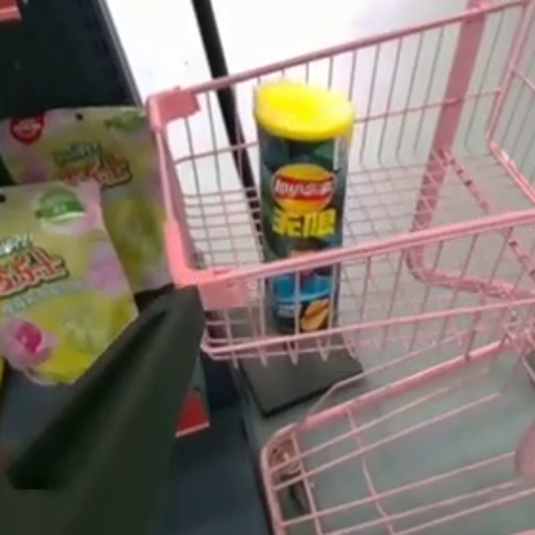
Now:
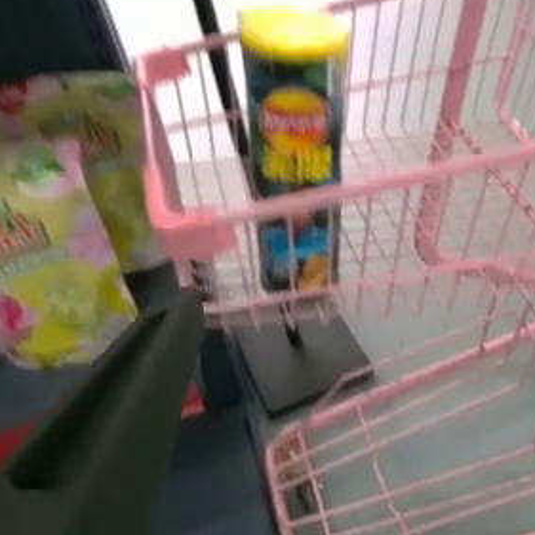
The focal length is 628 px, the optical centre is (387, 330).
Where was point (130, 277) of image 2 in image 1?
[139, 297]
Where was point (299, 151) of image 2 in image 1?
[307, 213]
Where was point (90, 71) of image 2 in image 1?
[105, 106]
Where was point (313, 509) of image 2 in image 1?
[305, 509]
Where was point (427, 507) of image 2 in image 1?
[413, 508]
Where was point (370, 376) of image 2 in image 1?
[362, 381]
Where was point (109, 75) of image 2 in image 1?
[122, 109]
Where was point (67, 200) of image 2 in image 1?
[86, 237]
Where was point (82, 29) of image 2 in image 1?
[97, 65]
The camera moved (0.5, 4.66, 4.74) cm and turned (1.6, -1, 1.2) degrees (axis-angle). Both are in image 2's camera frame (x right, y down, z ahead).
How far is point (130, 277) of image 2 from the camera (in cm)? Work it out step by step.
Match in image 1: (139, 297)
Lens distortion: small
Without the rotation = (139, 297) rotated by (-1.6, 1, -1.2) degrees = (151, 320)
Disparity in y = 320 - 277 = 43 px
Pixels from centre = 320 - 330 = -10 px
Depth = (focal length * move down - pixels from centre * move ahead) / disparity = (628 * 4.66 - (-10) * 4.74) / 43 = (2926.48 - (-47.4)) / 43 = 2973.88 / 43 = 69.2 cm
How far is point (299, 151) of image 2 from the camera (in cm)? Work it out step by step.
Match in image 1: (307, 213)
Lens distortion: small
Without the rotation = (307, 213) rotated by (-1.6, 1, -1.2) degrees = (316, 233)
Disparity in y = 233 - 151 = 82 px
Pixels from centre = 233 - 330 = -97 px
Depth = (focal length * move down - pixels from centre * move ahead) / disparity = (628 * 4.66 - (-97) * 4.74) / 82 = (2926.48 - (-459.78)) / 82 = 3386.26 / 82 = 41.3 cm
